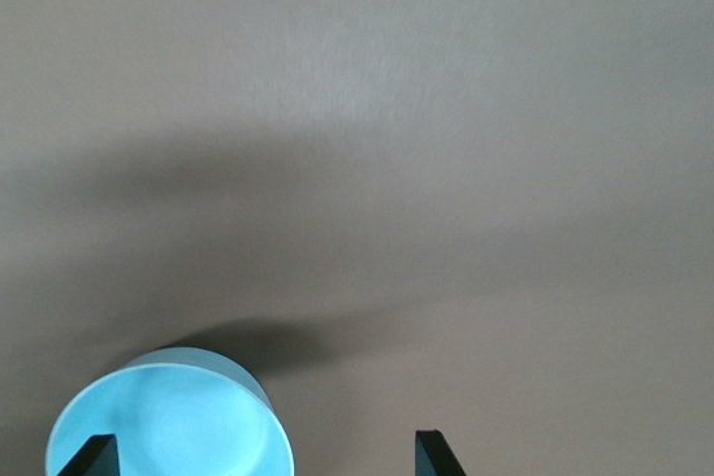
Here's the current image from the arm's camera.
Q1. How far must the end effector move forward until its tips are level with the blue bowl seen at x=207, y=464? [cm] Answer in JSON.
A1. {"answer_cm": 12.2}

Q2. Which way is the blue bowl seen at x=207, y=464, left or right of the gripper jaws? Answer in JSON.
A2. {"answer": "left"}

